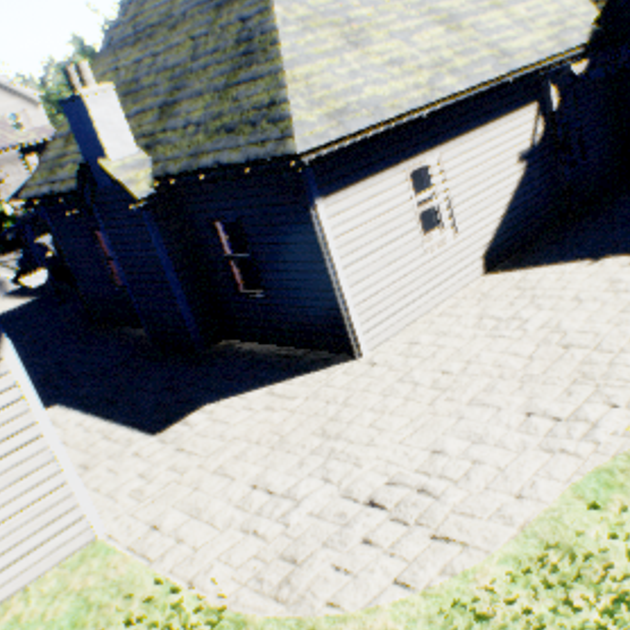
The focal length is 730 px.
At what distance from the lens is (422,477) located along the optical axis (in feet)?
26.8

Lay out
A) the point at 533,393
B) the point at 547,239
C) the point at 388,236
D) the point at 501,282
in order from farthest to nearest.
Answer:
the point at 547,239, the point at 501,282, the point at 388,236, the point at 533,393

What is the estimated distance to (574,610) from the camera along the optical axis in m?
5.61

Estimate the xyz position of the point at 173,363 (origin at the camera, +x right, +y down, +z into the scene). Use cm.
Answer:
(-270, 99, 1473)

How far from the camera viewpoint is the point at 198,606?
7.35 m

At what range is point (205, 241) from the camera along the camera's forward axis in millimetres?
14069

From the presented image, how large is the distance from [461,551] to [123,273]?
1093cm

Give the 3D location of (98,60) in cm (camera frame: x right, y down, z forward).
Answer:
(-546, -657, 1986)

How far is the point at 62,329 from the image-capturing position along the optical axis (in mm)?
20213

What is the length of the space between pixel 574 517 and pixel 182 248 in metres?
9.82

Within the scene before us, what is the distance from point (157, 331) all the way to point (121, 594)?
332 inches

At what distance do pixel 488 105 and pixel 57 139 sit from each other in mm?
11019

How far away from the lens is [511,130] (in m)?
14.4

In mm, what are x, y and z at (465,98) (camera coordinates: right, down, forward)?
(2721, -3811, 12729)

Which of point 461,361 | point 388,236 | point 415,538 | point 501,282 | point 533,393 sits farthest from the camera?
point 501,282

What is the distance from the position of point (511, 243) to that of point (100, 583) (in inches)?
394

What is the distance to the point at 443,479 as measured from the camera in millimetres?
7984

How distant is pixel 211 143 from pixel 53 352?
8074 mm

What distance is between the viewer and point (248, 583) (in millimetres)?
7413

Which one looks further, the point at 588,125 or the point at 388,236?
the point at 588,125

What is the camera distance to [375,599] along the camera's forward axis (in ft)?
21.5

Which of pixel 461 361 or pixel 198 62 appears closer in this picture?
pixel 461 361

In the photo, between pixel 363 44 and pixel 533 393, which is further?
pixel 363 44
